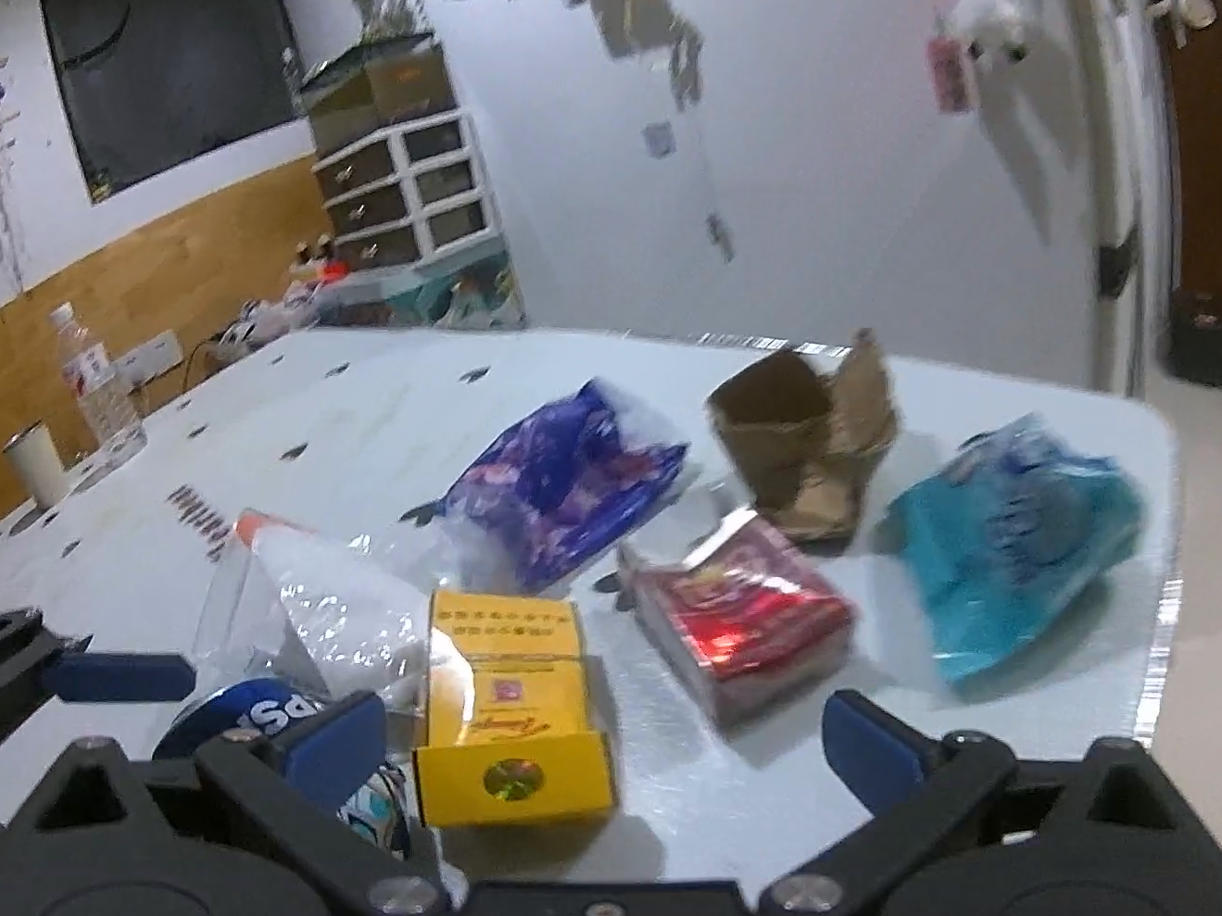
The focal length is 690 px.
What's the minimum gripper opening that fits around the yellow carton at x=510, y=750?

My estimate is 1.9 inches.

What depth does the camera see the yellow carton at x=510, y=750 at?

Maybe 7.0 inches.

